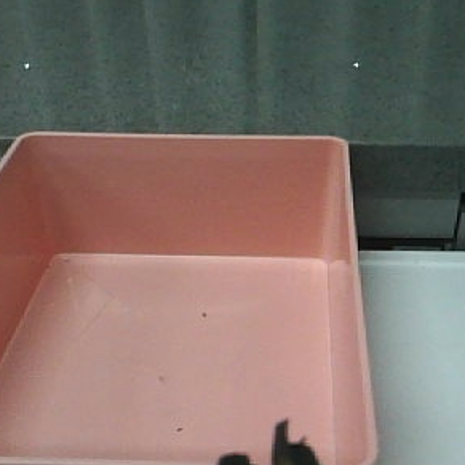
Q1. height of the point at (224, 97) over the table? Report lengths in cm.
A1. 9.1 centimetres

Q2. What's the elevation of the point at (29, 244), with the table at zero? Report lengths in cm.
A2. 3.8 centimetres

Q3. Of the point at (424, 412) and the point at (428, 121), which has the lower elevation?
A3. The point at (424, 412)

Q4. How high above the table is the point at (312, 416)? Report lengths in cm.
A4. 0.0 centimetres

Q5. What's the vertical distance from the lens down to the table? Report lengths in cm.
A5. 34.3 centimetres

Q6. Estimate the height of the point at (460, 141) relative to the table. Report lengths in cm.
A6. 9.2 centimetres

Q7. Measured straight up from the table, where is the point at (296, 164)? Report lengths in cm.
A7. 8.5 centimetres

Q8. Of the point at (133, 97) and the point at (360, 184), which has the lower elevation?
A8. The point at (360, 184)

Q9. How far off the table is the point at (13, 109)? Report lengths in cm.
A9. 9.3 centimetres

